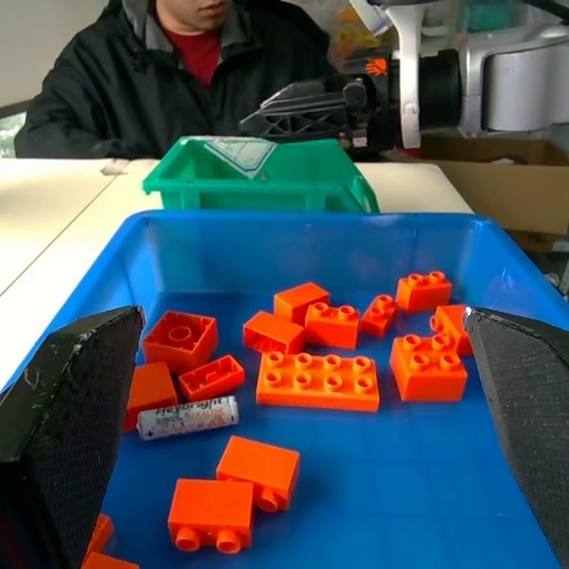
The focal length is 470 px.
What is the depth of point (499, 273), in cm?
26.5
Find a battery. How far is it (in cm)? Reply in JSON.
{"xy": [212, 414], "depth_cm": 21.8}
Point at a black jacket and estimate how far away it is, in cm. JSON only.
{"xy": [121, 97], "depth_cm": 86.1}
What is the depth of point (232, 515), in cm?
17.1
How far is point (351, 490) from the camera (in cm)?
19.7
